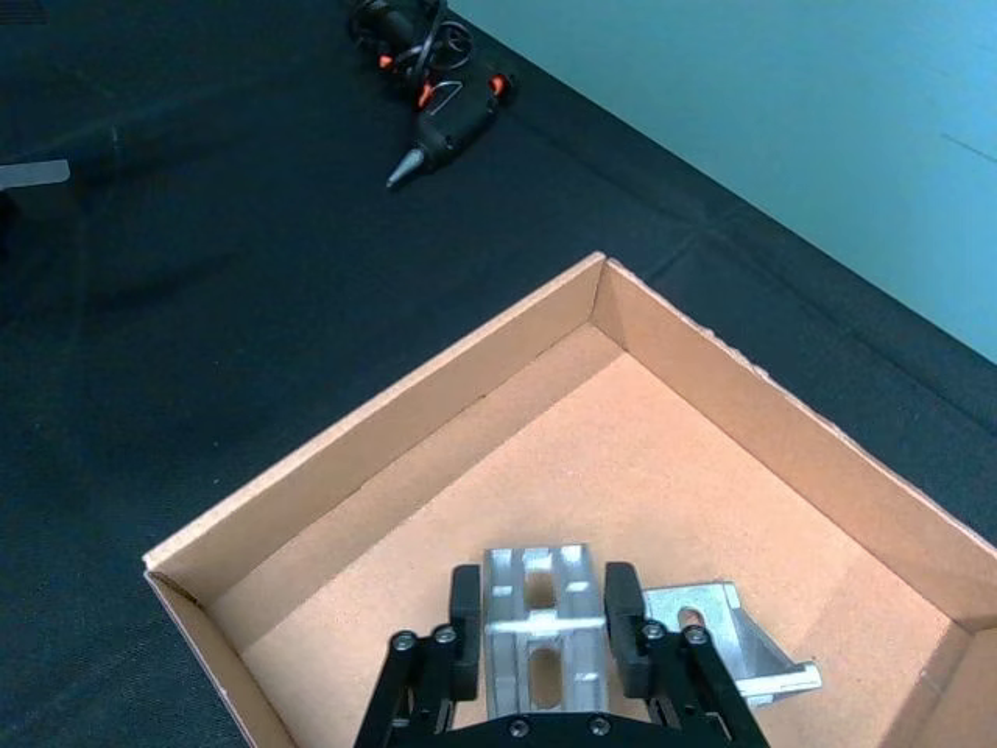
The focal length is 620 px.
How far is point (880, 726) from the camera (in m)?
0.199
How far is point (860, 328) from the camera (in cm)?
29.6
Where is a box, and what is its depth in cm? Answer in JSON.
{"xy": [594, 419], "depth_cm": 25.6}
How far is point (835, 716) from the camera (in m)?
0.199
